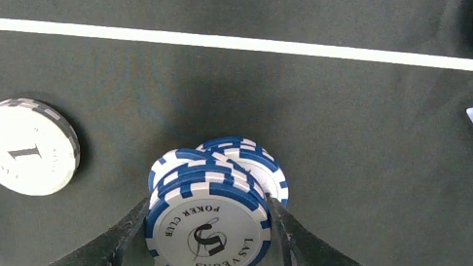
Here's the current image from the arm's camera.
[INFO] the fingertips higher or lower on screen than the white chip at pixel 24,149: lower
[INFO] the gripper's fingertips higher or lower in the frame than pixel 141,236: higher
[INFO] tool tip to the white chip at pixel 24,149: 7.7 cm
